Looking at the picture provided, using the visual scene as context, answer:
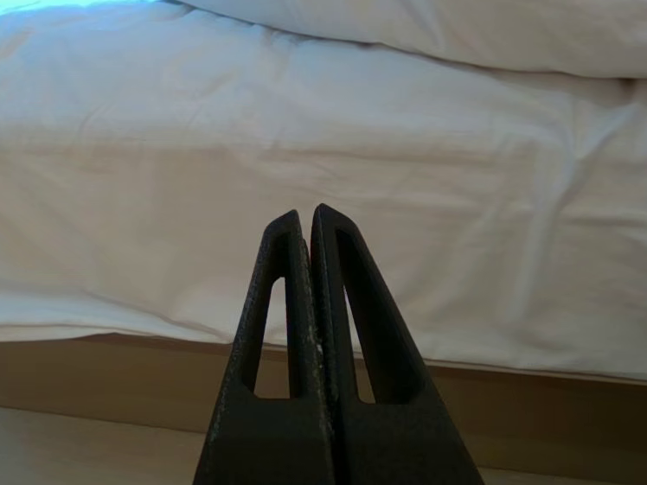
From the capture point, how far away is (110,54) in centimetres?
55.4

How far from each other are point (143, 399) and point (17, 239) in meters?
0.345

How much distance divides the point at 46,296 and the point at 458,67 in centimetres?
47.7

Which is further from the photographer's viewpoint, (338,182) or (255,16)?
(255,16)

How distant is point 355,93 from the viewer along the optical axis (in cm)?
50.0

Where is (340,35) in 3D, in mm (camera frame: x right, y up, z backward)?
(13, 192, -537)

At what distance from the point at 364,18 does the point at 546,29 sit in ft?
0.487

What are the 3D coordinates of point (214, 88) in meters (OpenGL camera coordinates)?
(-0.100, 0.140, -0.509)

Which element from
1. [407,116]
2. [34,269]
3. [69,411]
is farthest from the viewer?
[69,411]

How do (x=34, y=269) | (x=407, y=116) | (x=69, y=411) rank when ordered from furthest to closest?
(x=69, y=411) → (x=34, y=269) → (x=407, y=116)

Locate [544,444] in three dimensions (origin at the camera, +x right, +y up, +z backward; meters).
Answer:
(0.283, -0.264, -0.768)

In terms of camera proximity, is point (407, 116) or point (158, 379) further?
point (158, 379)

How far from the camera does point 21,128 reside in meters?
0.501

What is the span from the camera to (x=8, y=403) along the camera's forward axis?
861 millimetres

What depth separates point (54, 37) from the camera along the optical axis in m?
0.586

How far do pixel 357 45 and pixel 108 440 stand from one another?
2.212 feet

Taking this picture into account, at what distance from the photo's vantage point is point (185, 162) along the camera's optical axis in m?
0.499

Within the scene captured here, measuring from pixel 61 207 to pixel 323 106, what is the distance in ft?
0.890

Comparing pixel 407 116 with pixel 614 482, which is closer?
pixel 407 116

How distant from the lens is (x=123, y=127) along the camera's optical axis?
495 millimetres

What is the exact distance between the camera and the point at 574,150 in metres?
0.469

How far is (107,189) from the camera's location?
0.518 metres

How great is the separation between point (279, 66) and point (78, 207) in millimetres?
237
